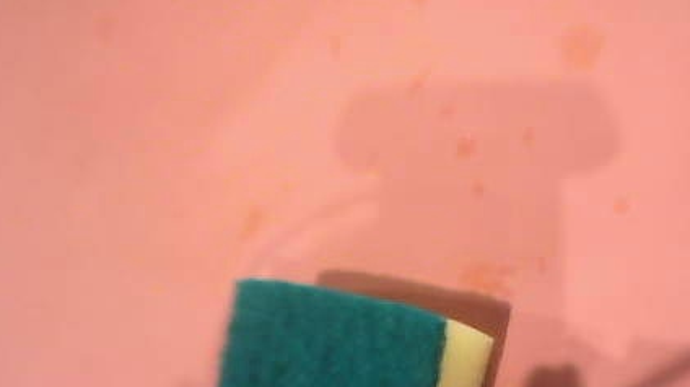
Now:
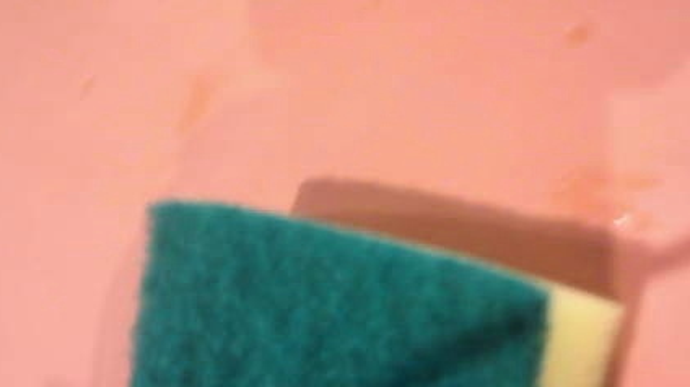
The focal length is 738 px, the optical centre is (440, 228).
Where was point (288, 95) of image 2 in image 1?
[314, 219]
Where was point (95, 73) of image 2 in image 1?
[185, 202]
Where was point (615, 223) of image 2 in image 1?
[493, 293]
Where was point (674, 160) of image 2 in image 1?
[523, 259]
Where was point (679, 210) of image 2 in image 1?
[525, 285]
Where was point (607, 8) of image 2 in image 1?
[493, 178]
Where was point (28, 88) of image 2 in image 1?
[135, 210]
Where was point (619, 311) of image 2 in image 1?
[493, 340]
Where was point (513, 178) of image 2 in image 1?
[441, 268]
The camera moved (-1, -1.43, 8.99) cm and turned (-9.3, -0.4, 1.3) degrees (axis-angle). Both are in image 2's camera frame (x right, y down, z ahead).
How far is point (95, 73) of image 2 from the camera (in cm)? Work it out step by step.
In image 1: (185, 202)
Lens distortion: small
With the camera's turn undone = (185, 202) rotated by (9.3, 0.4, -1.3) degrees = (184, 86)
Disparity in x = 184 - 95 = 89 px
Pixels from centre = 184 - 440 = -256 px
Depth = (focal length * move right - pixels from centre * move ahead) / disparity = (738 * (-1) - (-256) * 8.99) / 89 = (-738 - (-2301.44)) / 89 = 1563.44 / 89 = 17.6 cm
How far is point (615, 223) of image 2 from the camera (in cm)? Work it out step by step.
In image 1: (493, 293)
Lens distortion: small
With the camera's turn undone = (493, 293) rotated by (9.3, 0.4, -1.3) degrees = (498, 172)
Disparity in x = 498 - 615 = -117 px
Pixels from centre = 498 - 440 = 58 px
Depth = (focal length * move right - pixels from centre * move ahead) / disparity = (738 * (-1) - 58 * 8.99) / (-117) = (-738 - 521.42) / (-117) = -1259.42 / (-117) = 10.8 cm
